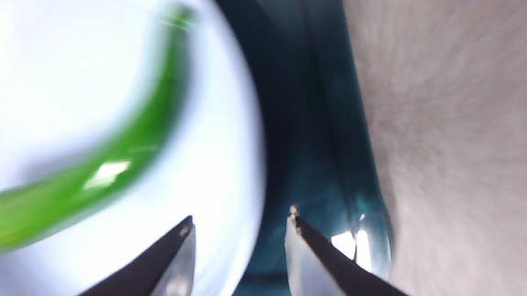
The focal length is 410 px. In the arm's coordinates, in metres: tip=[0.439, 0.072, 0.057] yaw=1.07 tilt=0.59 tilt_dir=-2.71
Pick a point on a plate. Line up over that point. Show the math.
Plate: pixel (50, 10)
Where the gripper would land: (287, 207)
Offset right in the image ≈ -0.110 m
Offset up in the image ≈ 0.087 m
Image right, in the arm's axes = (cos(yaw), sin(yaw)) = (cos(1.07), sin(1.07)) = (0.480, 0.877)
Image up, in the arm's axes = (-sin(yaw), cos(yaw)) = (-0.877, 0.480)
Move = offset right × image right + offset up × image up = -0.110 × (0.480, 0.877) + 0.087 × (-0.877, 0.480) = (-0.129, -0.055) m
Target = tip + move = (0.439, 0.072) + (-0.129, -0.055) = (0.310, 0.017) m
Distance to move = √((-0.129)² + (-0.055)²) = 0.140 m
Lined up to begin with (within 0.02 m)? 0.140 ≥ 0.02, so no
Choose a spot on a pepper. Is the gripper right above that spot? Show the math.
Pepper: pixel (12, 218)
Where the gripper would land: (287, 207)
Offset right in the image ≈ -0.126 m
Offset up in the image ≈ -0.012 m
Image right, in the arm's axes = (cos(yaw), sin(yaw)) = (cos(1.07), sin(1.07)) = (0.480, 0.877)
Image up, in the arm's axes = (-sin(yaw), cos(yaw)) = (-0.877, 0.480)
Move = offset right × image right + offset up × image up = -0.126 × (0.480, 0.877) + (-0.012) × (-0.877, 0.480) = (-0.050, -0.116) m
Target = tip + move = (0.439, 0.072) + (-0.050, -0.116) = (0.389, -0.044) m
Distance to move = √((-0.050)² + (-0.116)²) = 0.126 m
Lined up (within 0.02 m)? 0.126 ≥ 0.02, so no
